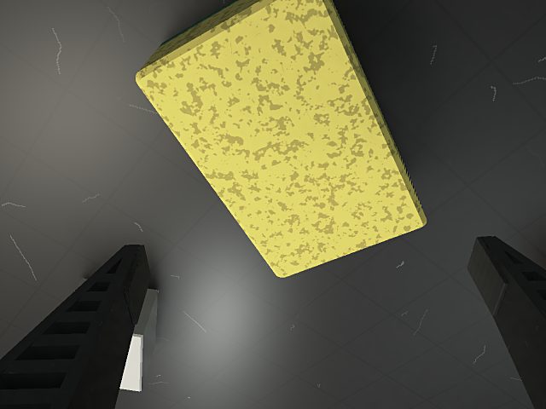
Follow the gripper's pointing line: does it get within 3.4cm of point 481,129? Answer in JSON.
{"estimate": false}

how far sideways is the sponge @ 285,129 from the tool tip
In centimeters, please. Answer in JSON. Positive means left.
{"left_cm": 0.4}

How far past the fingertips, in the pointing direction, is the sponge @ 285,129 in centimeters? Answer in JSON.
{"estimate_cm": 5.4}

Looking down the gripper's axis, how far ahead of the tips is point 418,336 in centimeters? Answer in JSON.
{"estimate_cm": 8.7}

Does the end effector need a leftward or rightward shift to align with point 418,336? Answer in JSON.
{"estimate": "right"}

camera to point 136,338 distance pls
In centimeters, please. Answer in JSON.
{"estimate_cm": 23.2}

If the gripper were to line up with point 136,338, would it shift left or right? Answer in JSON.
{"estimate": "left"}

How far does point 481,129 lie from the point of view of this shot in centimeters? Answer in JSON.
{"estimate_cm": 19.5}

